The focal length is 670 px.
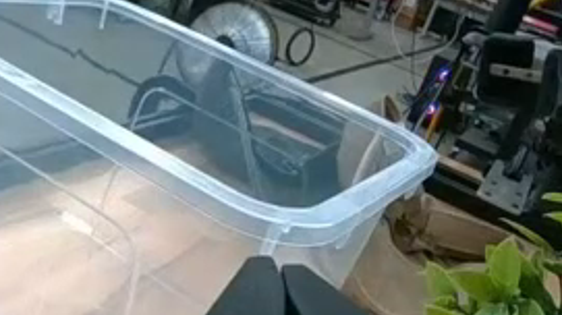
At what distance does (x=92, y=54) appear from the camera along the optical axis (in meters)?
0.448

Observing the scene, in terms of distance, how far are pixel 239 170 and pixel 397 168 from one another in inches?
5.41

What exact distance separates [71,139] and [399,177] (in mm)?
147

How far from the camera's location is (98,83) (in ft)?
1.500

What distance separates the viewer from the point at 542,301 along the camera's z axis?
313mm

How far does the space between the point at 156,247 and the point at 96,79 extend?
21.8 cm

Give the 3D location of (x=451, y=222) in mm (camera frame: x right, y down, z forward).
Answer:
(170, 67, 694)

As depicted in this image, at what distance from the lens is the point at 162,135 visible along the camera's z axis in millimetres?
457

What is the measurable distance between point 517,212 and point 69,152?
0.560 meters

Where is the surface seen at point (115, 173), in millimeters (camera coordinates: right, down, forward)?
(-68, 6, 271)

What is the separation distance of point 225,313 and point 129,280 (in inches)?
8.33

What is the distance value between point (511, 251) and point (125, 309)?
17.7cm

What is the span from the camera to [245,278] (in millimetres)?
97

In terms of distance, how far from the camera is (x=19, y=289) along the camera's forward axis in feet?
1.052

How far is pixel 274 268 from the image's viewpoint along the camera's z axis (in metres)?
0.102

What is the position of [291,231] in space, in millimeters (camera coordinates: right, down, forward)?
(3, 27, 242)

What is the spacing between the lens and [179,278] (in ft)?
0.892

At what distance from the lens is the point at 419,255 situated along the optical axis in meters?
0.629
